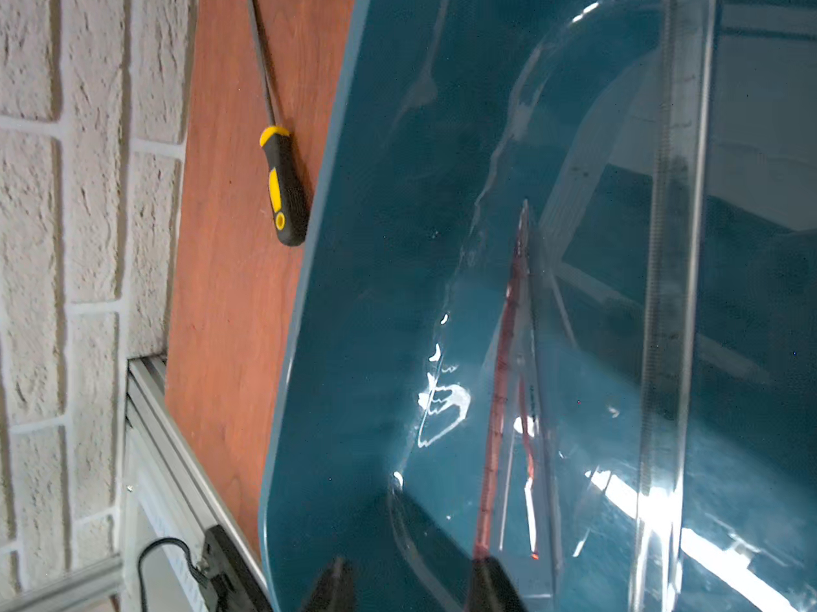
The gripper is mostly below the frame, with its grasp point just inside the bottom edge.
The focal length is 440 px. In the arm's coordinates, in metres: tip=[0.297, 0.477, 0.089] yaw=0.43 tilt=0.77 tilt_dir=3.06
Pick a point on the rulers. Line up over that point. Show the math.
Rulers: at (668, 361)
Where the gripper would land: (558, 480)
Offset right in the image ≈ 0.031 m
Offset up in the image ≈ 0.042 m
Image right, in the arm's axes = (cos(yaw), sin(yaw)) = (cos(0.43), sin(0.43)) = (0.909, 0.417)
Image up, in the arm's axes = (-sin(yaw), cos(yaw)) = (-0.417, 0.909)
Move = offset right * image right + offset up * image up = 0.031 * (0.909, 0.417) + 0.042 * (-0.417, 0.909) = (0.011, 0.051) m
Target = tip + move = (0.297, 0.477) + (0.011, 0.051) = (0.308, 0.528) m
Length of the move = sqrt(0.011^2 + 0.051^2) = 0.052 m
Already lined up (within 0.02 m)? 0.052 >= 0.02, so no
